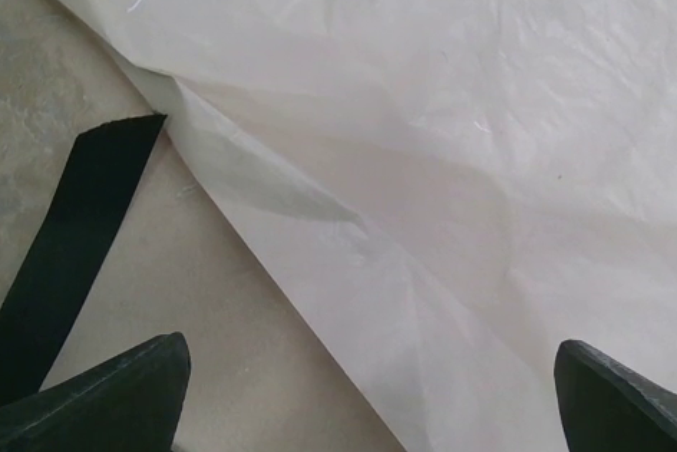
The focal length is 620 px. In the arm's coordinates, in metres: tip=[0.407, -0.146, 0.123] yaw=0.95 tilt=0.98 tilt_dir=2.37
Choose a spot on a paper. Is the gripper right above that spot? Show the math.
Paper: at (610, 124)
Where the gripper would land: (335, 341)
Error right in the picture ≈ 0.134 m
Error up in the picture ≈ 0.101 m
Picture right, in the arm's axes = (cos(yaw), sin(yaw)) = (cos(0.95), sin(0.95)) = (0.582, 0.813)
Picture up, in the arm's axes = (-sin(yaw), cos(yaw)) = (-0.813, 0.582)
Move = error right · picture right + error up · picture up = 0.134 · (0.582, 0.813) + 0.101 · (-0.813, 0.582) = (-0.004, 0.168) m
Target = tip + move = (0.407, -0.146) + (-0.004, 0.168) = (0.403, 0.022) m
Distance to move = √((-0.004)² + 0.168²) = 0.168 m
Lined up (within 0.02 m)? 0.168 ≥ 0.02, so no
